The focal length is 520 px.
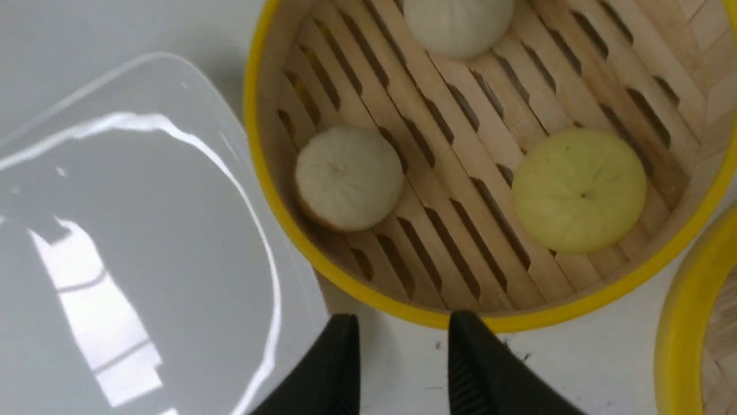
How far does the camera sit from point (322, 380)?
86 millimetres

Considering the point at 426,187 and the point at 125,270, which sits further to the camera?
the point at 125,270

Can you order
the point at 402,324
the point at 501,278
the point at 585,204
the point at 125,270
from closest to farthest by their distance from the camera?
the point at 585,204
the point at 501,278
the point at 402,324
the point at 125,270

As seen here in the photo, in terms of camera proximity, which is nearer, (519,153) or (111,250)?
(519,153)

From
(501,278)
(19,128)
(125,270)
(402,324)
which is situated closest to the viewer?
(501,278)

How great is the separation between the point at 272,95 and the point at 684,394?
0.25 metres

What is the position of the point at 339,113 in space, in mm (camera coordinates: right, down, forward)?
(-22, -55, 279)

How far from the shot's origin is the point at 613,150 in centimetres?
22.0

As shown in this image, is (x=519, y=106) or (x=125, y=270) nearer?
(x=519, y=106)

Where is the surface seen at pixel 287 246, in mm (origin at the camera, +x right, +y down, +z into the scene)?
(-50, 16, 279)

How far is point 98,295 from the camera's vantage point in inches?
12.18

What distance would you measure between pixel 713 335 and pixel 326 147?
7.76 inches

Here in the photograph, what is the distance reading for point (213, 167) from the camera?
12.15 inches

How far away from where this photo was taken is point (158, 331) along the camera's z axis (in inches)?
11.80

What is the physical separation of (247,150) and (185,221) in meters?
0.06

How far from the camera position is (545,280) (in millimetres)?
247

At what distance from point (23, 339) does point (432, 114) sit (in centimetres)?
27.4

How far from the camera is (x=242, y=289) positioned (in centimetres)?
29.4

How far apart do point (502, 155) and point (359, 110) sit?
78 mm

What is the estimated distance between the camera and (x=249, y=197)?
299 mm

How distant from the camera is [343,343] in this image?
99 millimetres

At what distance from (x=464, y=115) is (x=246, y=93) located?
110 mm

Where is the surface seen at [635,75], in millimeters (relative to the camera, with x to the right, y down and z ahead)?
(124, -68, 254)
